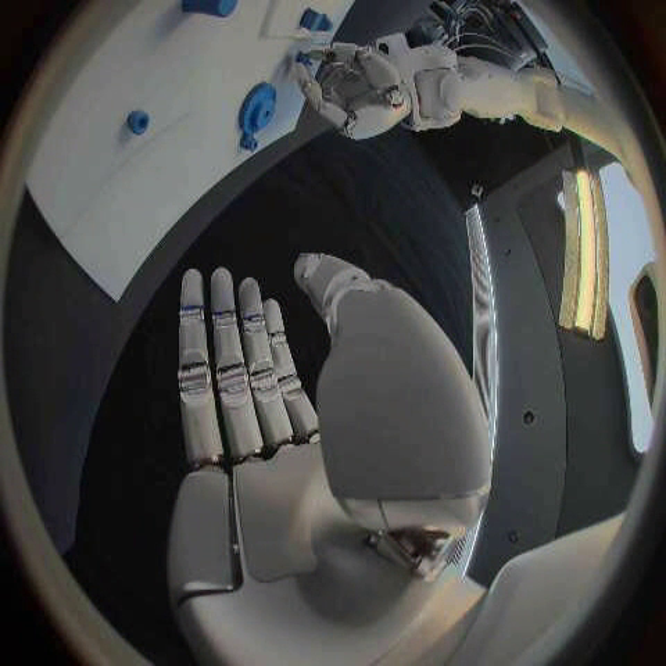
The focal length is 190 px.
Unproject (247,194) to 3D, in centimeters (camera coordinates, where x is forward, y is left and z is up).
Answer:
(31.8, 16.5, 22.3)

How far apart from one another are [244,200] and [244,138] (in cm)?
13.9

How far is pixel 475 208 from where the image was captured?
2.04 meters

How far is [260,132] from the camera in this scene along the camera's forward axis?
21.8 cm

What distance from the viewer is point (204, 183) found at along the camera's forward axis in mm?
183

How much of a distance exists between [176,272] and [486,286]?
8.334ft

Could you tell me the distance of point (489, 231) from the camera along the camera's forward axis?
1778 millimetres

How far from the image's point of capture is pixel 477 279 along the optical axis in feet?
5.91

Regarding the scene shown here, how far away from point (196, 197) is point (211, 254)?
9.9 centimetres

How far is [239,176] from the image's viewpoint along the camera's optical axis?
27.5cm

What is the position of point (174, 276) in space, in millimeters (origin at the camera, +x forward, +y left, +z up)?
(224, 240, 68)

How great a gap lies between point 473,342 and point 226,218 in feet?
7.36

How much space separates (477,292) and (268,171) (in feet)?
7.75

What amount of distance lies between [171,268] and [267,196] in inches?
9.19

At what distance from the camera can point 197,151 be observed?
136 mm

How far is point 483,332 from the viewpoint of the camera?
158.7 cm

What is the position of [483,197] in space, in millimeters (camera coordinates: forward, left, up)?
(1873, -2231, 1558)

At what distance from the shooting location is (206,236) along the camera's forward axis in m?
0.26
